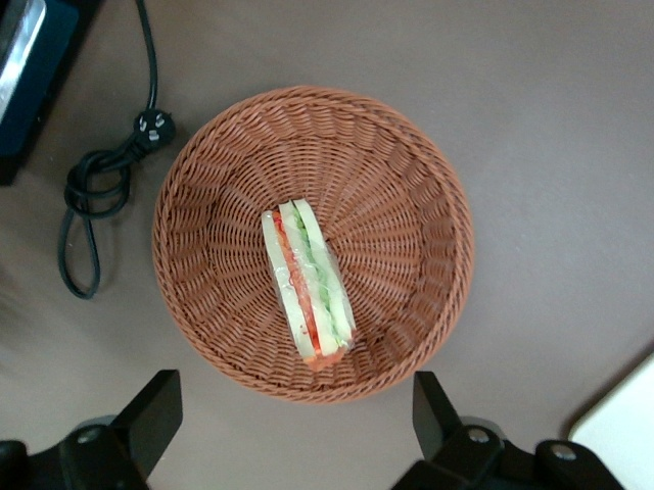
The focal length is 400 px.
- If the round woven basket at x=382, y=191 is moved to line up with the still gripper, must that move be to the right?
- no
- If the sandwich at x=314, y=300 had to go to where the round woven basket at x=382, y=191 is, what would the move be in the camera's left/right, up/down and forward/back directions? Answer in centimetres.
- right: 6.3 cm; up: 9.6 cm; forward: 6.2 cm
